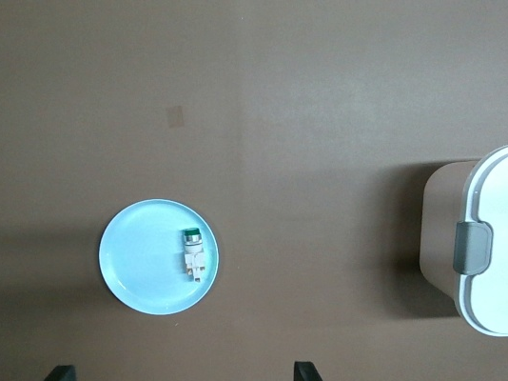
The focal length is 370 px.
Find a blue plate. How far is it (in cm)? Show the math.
Pixel: (143, 269)
Edges: (99, 256), (218, 256)
Apparent span = 218 − 99 = 119 px
True span ≈ 18.4 cm
Depth = focal length × true span / apparent span = 370 × 18.4 / 119 = 57.2 cm
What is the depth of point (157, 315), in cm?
60.4
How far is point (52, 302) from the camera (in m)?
0.60
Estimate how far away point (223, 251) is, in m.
0.59
